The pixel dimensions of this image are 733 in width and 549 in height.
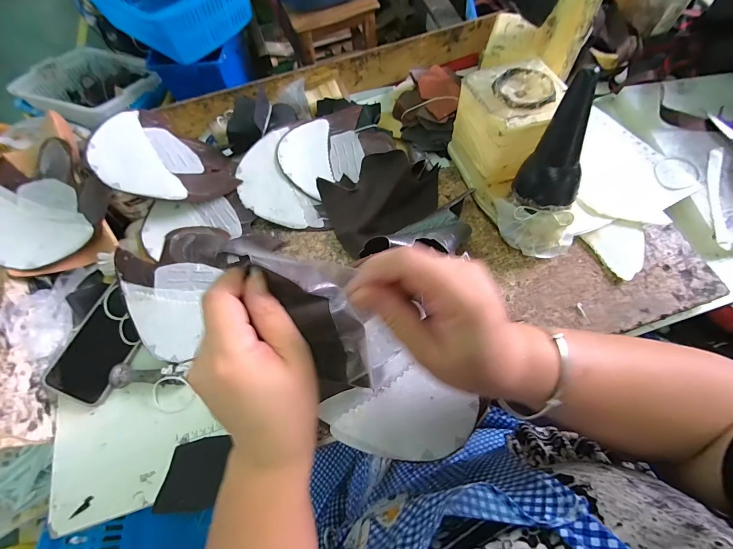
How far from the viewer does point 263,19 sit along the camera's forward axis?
1.783 meters

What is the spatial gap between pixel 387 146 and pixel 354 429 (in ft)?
1.334

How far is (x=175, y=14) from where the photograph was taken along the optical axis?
96.8 cm

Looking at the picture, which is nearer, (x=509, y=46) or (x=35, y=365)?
(x=35, y=365)

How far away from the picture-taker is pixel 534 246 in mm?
417

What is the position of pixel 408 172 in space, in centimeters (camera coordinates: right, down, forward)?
(5.7, -13.7, 44.8)

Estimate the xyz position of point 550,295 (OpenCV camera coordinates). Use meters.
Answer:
(0.227, 0.027, 0.412)

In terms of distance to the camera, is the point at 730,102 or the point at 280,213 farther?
the point at 730,102

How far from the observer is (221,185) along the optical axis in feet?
1.516

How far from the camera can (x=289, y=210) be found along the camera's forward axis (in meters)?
0.473

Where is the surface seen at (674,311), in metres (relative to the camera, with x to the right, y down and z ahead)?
(0.365, 0.044, 0.395)

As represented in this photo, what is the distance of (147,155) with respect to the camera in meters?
0.444

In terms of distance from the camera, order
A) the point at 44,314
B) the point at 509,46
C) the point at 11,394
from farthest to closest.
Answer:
the point at 509,46, the point at 44,314, the point at 11,394

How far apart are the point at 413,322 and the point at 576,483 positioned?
0.157 metres

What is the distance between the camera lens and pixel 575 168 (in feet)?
1.193

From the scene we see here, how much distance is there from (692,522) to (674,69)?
75.8cm

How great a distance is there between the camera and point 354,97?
60.1 centimetres

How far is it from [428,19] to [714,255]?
1623 mm

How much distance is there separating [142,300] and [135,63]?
1423 millimetres

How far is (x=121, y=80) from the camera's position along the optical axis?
135.1cm

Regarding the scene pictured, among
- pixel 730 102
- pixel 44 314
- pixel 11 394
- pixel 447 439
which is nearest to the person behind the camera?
pixel 447 439

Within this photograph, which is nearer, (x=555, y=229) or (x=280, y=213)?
(x=555, y=229)

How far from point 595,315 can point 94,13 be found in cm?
181.5
